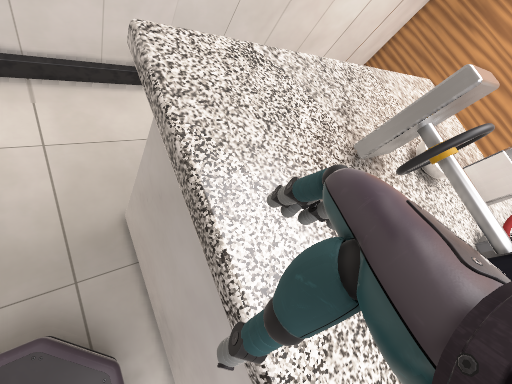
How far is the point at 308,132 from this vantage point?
56.2cm

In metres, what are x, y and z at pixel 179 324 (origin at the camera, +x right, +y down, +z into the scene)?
(-0.229, 0.397, 0.772)

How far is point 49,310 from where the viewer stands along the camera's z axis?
888 millimetres

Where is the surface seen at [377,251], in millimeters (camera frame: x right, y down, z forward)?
(39, 19, 83)

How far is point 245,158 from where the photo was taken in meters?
0.44

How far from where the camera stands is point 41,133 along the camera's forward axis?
3.649 ft

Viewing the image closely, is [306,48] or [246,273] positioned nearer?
[246,273]

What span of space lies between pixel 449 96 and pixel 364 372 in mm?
458

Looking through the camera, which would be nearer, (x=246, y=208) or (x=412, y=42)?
(x=246, y=208)

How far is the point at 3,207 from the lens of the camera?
0.94 meters

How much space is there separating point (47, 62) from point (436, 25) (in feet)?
8.02

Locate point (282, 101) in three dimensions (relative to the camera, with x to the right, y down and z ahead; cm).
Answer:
(5.8, -19.8, 56.3)

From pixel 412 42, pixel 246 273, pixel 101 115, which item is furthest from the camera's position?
pixel 412 42

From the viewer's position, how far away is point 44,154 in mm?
1084

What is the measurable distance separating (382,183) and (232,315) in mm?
298

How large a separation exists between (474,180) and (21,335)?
156.6 centimetres

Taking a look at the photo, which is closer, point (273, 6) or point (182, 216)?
point (182, 216)

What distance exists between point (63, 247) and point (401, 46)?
259.3 cm

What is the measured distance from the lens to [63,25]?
1.08m

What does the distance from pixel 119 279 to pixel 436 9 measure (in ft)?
8.60

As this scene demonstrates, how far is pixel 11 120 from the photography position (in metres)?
1.08

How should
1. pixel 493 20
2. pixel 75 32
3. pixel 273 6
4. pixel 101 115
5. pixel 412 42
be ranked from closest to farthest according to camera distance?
pixel 75 32, pixel 101 115, pixel 273 6, pixel 493 20, pixel 412 42

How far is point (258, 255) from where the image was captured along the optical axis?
1.214 ft
